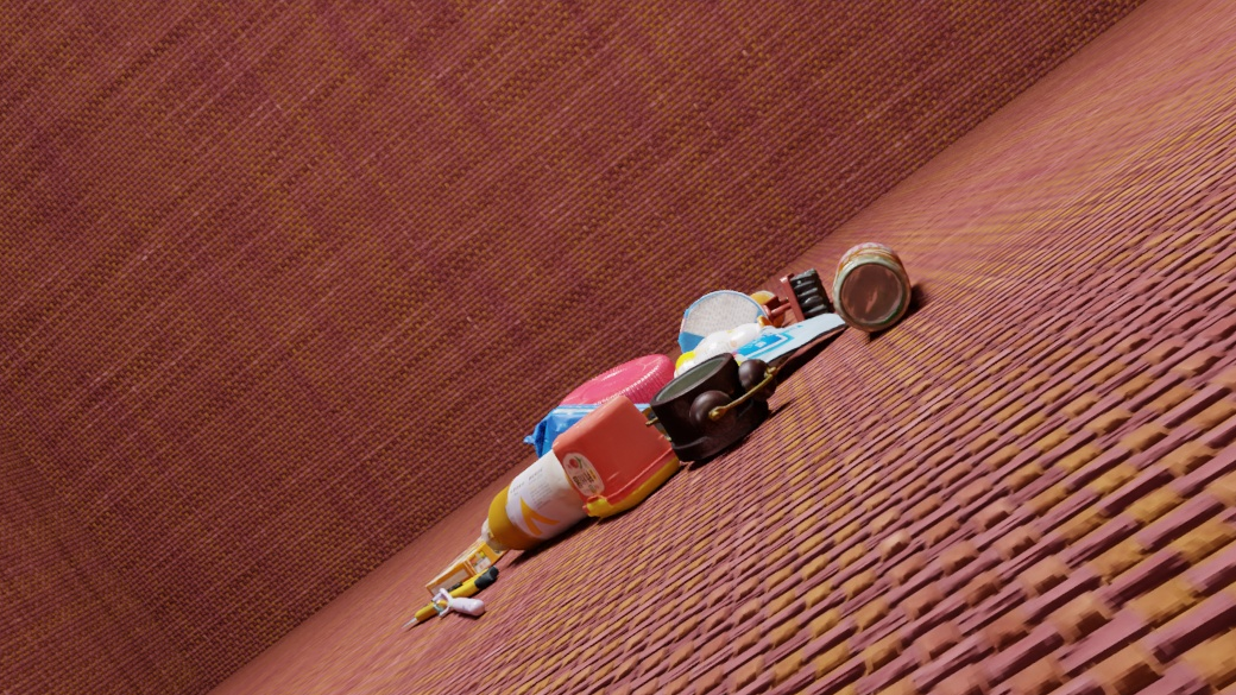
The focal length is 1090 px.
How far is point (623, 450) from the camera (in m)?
0.864
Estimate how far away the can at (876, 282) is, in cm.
87.1
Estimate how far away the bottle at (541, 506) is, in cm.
102.2
